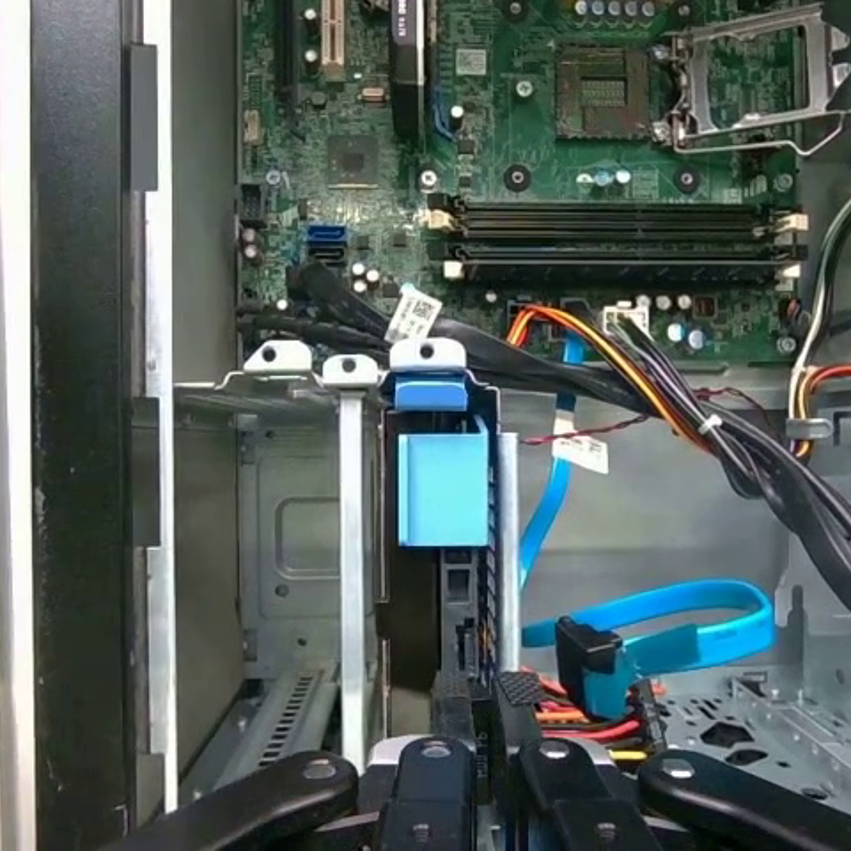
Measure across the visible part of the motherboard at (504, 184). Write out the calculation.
Real span ~ 23.9 cm
Opposite edges: (242, 184), (795, 184)
Span in the image = 795 - 242 = 553 px
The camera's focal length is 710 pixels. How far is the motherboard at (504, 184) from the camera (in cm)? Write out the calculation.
Distance = focal length * real span / span in the image = 710 * 23.9 / 553 = 30.7 cm
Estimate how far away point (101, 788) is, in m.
0.143
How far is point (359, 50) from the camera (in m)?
0.302
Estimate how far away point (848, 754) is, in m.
0.250
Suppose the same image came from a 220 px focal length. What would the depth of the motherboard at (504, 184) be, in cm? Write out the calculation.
Distance = focal length * real span / span in the image = 220 * 23.9 / 553 = 9.5 cm
